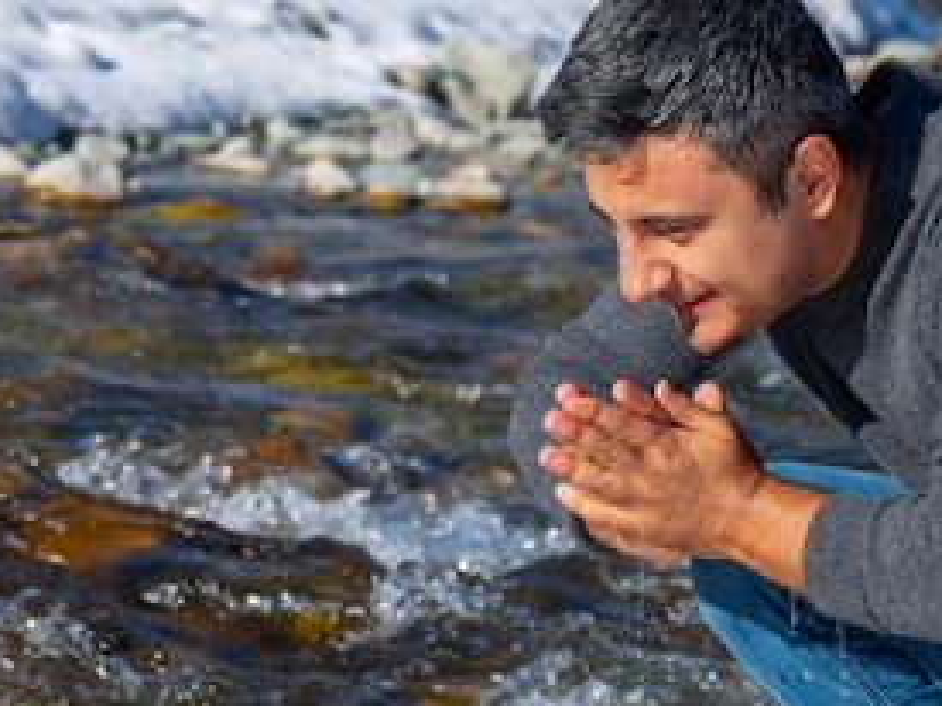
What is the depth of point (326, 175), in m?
8.602
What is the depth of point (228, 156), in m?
9.055
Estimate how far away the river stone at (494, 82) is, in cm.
1043.8
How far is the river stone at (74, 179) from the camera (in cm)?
831.2
